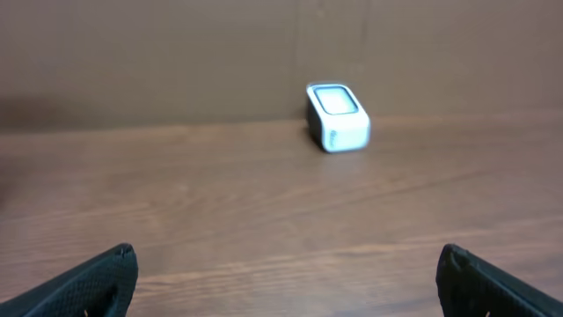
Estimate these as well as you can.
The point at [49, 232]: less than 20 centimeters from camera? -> no
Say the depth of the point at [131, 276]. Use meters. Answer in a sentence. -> From the lens, the point at [131, 276] is about 0.092 meters away.
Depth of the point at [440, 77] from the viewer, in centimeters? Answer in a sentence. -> Looking through the camera, the point at [440, 77] is about 67.2 centimeters away.
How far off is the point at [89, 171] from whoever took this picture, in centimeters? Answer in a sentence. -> In camera coordinates, the point at [89, 171] has a depth of 44.2 centimeters.
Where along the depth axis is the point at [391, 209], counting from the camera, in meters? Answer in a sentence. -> The camera is separated from the point at [391, 209] by 0.384 meters.
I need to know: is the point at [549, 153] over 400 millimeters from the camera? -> yes
